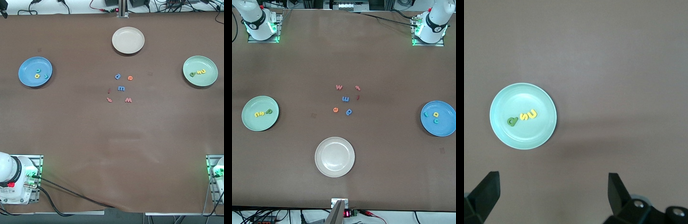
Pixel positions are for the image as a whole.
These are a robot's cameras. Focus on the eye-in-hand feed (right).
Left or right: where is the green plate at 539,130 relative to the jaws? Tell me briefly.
Left!
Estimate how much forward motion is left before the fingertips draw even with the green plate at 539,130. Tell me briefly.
398 mm from the fingertips.
